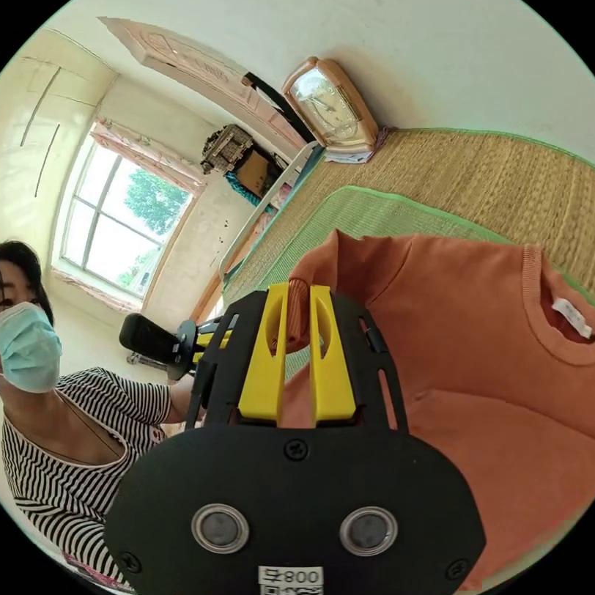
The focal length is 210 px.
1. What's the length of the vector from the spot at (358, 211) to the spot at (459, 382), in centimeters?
47.7 cm
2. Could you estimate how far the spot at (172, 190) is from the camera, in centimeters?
246.8 cm
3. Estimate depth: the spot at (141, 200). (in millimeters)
2399 mm
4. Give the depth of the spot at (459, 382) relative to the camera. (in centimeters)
21.2 cm
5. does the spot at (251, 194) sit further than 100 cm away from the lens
Yes
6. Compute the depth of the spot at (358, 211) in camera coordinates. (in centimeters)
52.6 cm
